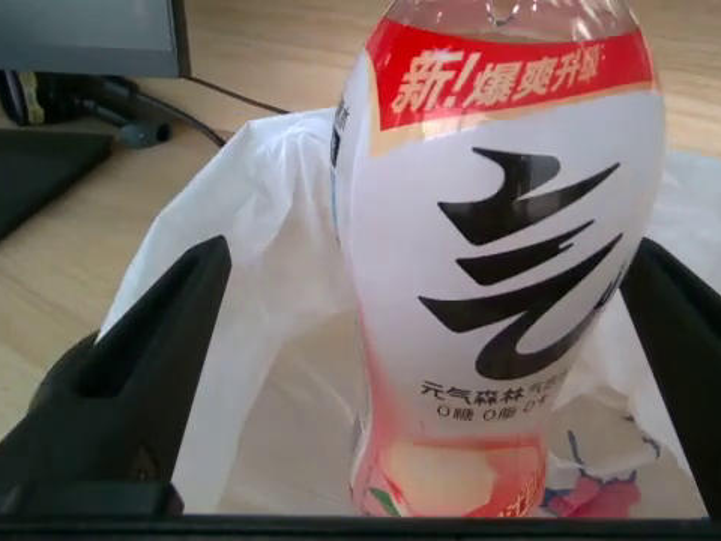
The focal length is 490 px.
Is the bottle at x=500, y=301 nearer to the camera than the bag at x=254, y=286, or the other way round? Should be the bottle.
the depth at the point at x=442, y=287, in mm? I'd estimate 86 millimetres.
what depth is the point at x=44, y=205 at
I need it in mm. Looks like 382 millimetres.
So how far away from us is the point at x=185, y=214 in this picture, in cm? I'd say 14.4 centimetres.
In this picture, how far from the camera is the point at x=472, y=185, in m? Estimated at 0.075 metres.
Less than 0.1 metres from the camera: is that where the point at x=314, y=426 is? No.
